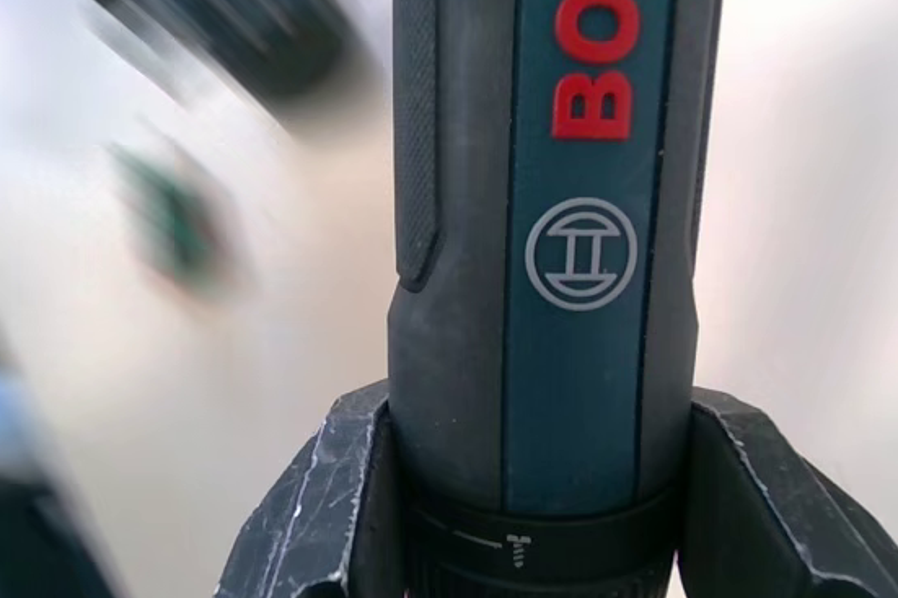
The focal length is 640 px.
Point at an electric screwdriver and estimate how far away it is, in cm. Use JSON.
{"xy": [554, 59], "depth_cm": 6.0}
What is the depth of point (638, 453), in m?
0.073
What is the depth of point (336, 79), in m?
0.238
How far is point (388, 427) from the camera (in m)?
0.079
